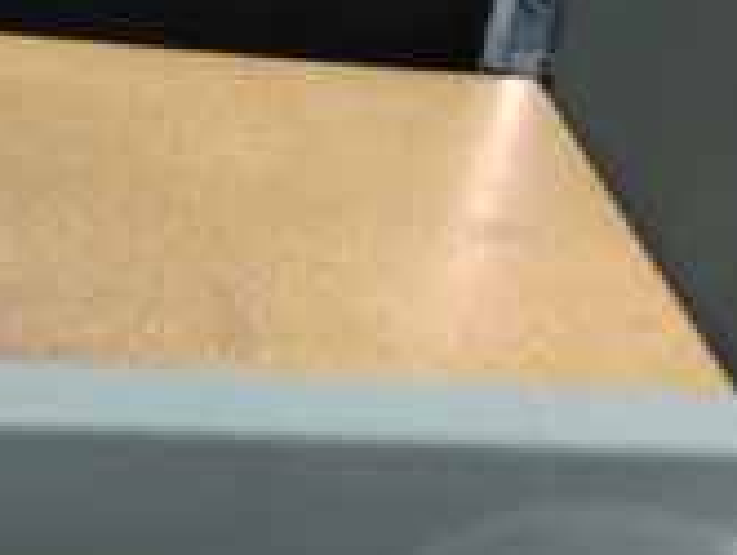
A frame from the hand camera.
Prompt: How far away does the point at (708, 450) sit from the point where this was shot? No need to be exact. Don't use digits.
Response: two hundred nineteen millimetres

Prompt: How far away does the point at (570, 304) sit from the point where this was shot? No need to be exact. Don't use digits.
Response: five hundred eighty millimetres

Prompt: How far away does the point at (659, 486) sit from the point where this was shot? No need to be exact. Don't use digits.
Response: two hundred twenty millimetres

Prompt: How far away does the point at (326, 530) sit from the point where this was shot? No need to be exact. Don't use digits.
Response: two hundred fourteen millimetres

